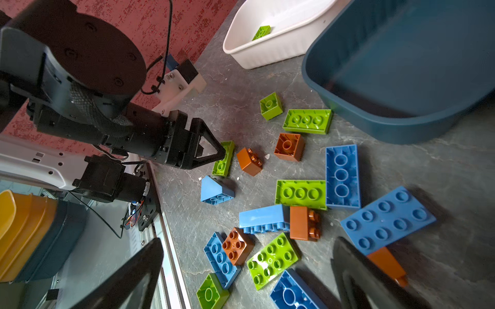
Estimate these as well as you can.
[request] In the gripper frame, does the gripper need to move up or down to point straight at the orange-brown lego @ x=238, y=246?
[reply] down
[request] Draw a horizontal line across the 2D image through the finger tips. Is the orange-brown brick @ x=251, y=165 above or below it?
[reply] Above
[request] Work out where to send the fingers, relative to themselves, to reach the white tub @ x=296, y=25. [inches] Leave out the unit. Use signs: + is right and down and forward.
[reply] (+3.2, -5.0, +9.7)
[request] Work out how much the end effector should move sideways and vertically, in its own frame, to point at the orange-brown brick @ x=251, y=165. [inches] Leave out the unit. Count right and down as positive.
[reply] (+0.5, +2.0)
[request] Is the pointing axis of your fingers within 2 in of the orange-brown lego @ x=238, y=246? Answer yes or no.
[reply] No
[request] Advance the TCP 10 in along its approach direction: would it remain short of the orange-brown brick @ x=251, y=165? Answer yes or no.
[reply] No
